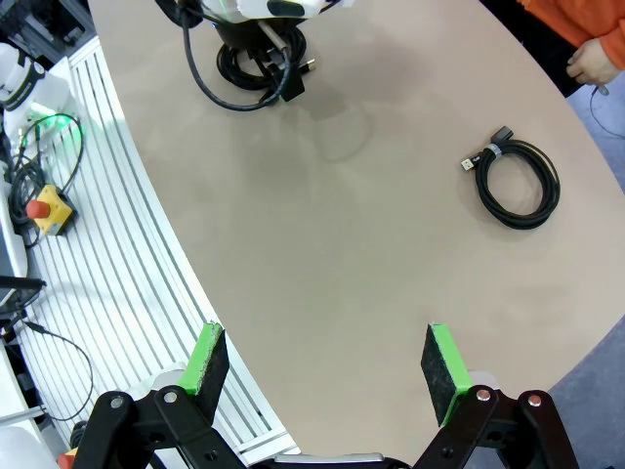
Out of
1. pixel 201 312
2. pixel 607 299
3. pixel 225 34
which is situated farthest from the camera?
pixel 201 312

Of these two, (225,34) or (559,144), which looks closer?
(225,34)

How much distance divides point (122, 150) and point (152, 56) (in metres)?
0.223

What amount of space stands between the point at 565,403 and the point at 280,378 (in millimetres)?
1437

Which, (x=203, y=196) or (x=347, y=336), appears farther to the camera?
(x=203, y=196)

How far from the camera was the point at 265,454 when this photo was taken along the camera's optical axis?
53.7 cm

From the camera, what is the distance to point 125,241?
60.5 centimetres

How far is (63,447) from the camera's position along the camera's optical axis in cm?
56.2

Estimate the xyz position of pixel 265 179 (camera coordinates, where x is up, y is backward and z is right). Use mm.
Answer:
(79, -441, -62)

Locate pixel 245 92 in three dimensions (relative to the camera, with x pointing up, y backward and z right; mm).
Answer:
(209, -460, -96)

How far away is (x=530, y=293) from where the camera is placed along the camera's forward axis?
0.395 m

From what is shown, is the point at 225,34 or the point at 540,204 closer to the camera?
the point at 225,34

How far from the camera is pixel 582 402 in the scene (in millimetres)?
1124

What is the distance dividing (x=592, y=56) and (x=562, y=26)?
10.6 centimetres

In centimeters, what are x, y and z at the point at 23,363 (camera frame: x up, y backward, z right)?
(-28.8, -59.9, -68.7)

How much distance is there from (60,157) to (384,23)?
2.382ft

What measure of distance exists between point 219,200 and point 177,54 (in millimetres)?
267

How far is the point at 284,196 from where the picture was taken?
43.6 centimetres

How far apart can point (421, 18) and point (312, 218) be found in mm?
359

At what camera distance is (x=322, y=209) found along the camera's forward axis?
43.0 centimetres

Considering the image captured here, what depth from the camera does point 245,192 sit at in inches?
17.37

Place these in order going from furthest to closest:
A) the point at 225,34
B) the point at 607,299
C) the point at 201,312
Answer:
1. the point at 201,312
2. the point at 607,299
3. the point at 225,34

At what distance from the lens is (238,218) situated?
1.435ft
